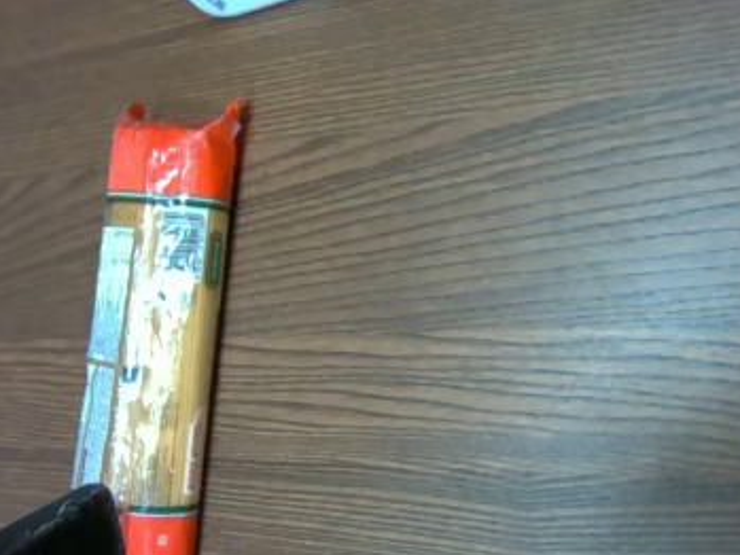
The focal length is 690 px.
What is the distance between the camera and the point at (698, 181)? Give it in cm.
32 centimetres
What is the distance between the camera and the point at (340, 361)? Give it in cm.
40 centimetres
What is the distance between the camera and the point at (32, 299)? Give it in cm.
51 centimetres
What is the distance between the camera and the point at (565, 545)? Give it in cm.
33 centimetres
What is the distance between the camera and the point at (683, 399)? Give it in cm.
32 centimetres
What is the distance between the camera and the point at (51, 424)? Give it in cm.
49 centimetres
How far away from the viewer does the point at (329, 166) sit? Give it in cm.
42 centimetres
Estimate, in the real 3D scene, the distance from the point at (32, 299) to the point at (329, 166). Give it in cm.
25 centimetres
